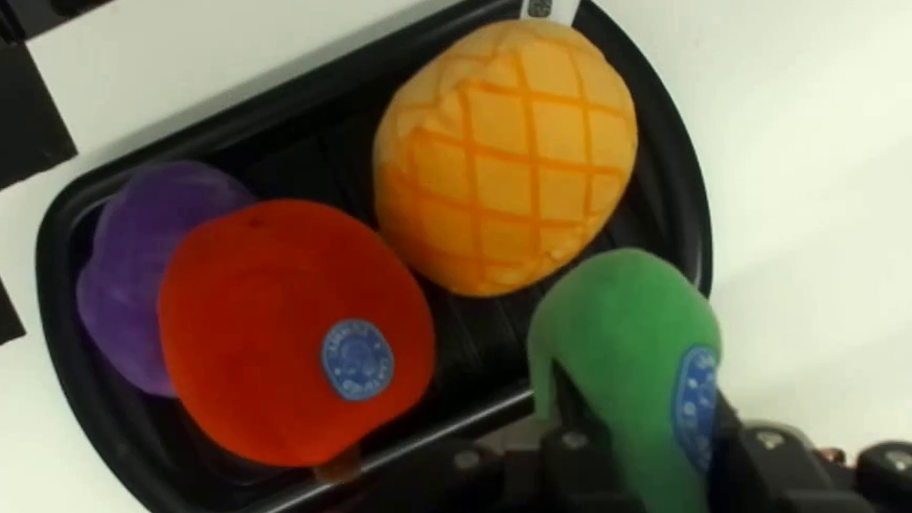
Operator: Would shifting the orange pineapple plush at (507, 126) to the left, in the camera's view, reduce its clearance from the red round plush at (285, 270)?
Robot: yes
Operator: Tap the red round plush at (285, 270) on its left side, camera view. Does the red round plush at (285, 270) end up closer or farther, relative to the orange pineapple plush at (507, 126)?
Robot: closer
